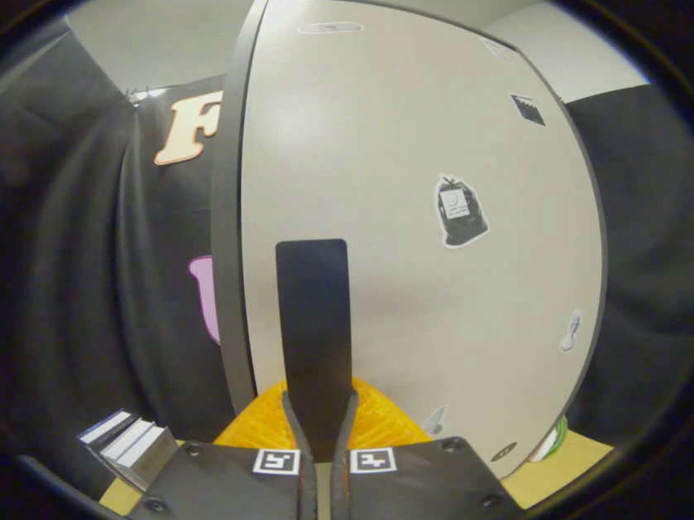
From where this photo was taken, how far away is the door handle @ x=311, y=306? -> about 4.3 inches
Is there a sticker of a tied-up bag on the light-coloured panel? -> Yes, there is.
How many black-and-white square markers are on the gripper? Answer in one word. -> Two
For this image, determine the depth of point x=424, y=246. -> about 6.2 inches
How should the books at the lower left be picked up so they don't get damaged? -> Grip them firmly by their covers, keeping them closed.
